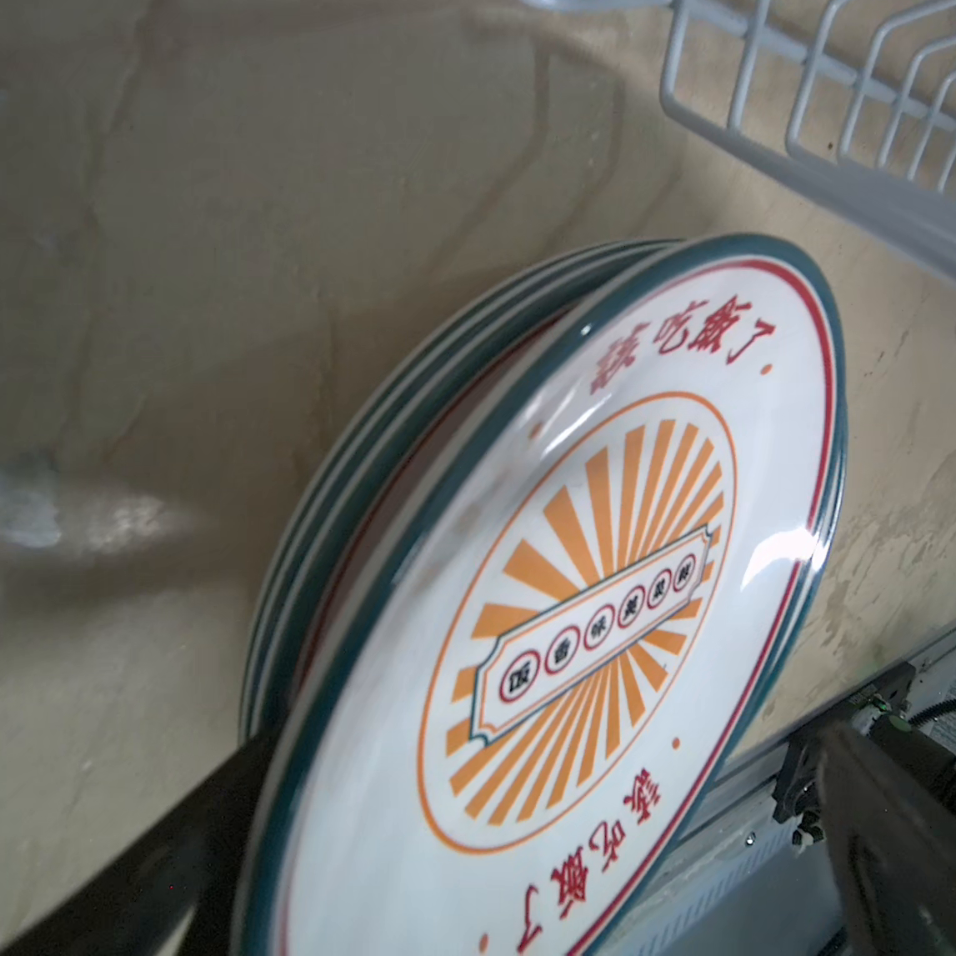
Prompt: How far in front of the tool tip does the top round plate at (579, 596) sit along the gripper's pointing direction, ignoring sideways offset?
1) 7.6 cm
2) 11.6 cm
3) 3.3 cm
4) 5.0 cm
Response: 4)

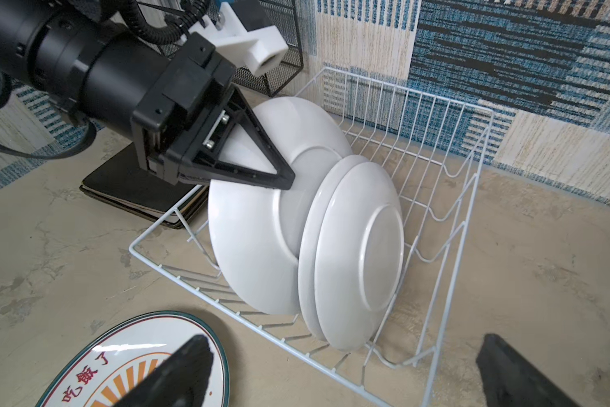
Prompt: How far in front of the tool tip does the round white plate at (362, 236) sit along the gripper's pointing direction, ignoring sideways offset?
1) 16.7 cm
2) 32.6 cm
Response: 1)

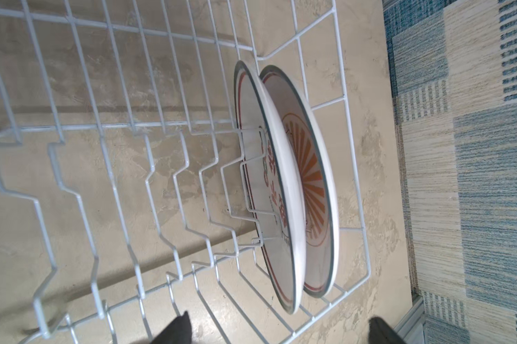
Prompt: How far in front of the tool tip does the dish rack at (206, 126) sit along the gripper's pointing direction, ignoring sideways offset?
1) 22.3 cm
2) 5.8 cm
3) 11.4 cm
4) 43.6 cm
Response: 1)

